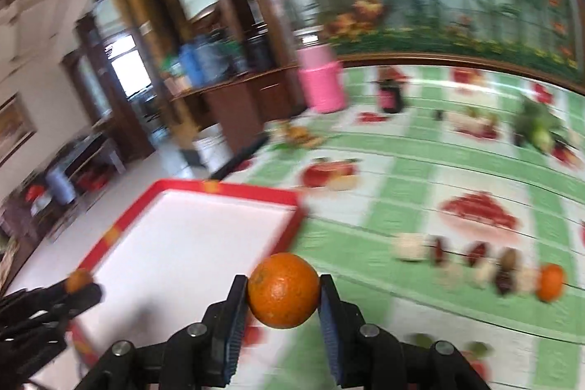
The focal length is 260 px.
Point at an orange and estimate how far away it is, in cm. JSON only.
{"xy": [282, 287], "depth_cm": 10.0}
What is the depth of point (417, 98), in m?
0.452
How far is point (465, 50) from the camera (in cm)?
75.1
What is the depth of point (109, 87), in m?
2.563
